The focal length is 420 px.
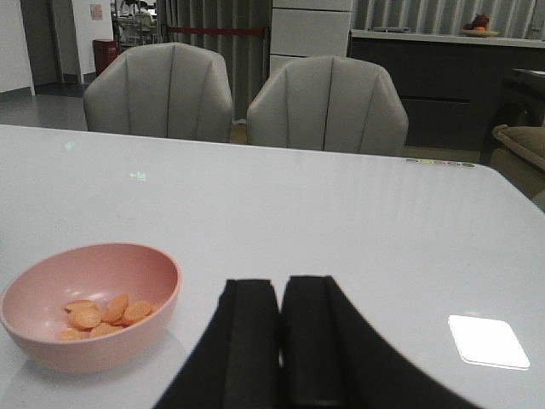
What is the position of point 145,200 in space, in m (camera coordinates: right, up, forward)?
(-0.187, -0.009, 0.627)

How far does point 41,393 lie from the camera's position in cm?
30.9

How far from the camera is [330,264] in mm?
491

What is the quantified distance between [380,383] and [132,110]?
4.648 feet

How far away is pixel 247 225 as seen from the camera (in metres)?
0.571

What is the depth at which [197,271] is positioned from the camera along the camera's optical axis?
46.4cm

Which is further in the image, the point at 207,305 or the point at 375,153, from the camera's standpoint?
the point at 375,153

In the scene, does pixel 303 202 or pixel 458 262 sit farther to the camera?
pixel 303 202

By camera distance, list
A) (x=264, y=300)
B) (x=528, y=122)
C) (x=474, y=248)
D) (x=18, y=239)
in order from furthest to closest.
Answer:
(x=528, y=122)
(x=474, y=248)
(x=18, y=239)
(x=264, y=300)

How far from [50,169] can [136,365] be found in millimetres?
506

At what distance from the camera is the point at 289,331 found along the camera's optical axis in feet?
0.312

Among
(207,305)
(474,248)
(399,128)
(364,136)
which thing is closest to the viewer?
(207,305)

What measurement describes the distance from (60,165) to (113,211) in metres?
0.229

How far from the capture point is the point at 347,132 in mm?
1278

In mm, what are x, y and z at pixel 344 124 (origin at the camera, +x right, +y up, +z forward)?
(226, 213, 1278)

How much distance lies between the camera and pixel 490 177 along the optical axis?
0.791 m

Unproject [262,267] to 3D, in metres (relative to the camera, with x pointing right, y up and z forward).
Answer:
(-0.009, -0.083, 0.476)

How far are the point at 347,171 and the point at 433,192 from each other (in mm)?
156

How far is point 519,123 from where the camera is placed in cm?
170.8

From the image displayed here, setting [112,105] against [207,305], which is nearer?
[207,305]

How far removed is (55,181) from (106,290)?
0.363 metres

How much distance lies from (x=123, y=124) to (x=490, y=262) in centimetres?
117.5

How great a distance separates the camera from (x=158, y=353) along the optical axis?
35.1 cm
